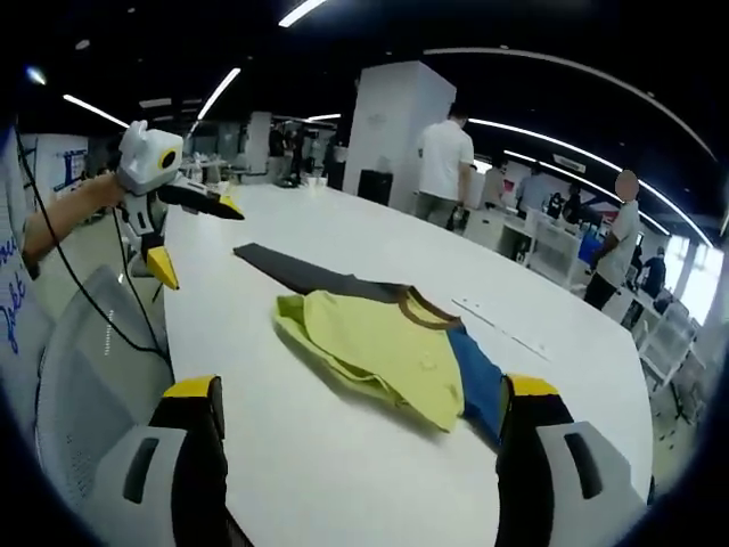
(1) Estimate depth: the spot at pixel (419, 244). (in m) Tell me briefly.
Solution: 0.87 m.
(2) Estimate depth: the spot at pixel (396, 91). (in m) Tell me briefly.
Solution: 2.40 m.
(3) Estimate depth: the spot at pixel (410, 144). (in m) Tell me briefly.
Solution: 2.65 m.
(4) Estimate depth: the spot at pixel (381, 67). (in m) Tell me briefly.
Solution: 2.40 m.
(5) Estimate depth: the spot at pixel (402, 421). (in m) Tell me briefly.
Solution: 0.26 m.
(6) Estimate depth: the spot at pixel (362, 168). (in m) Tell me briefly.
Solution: 3.08 m.
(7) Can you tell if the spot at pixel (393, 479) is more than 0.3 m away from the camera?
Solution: nope
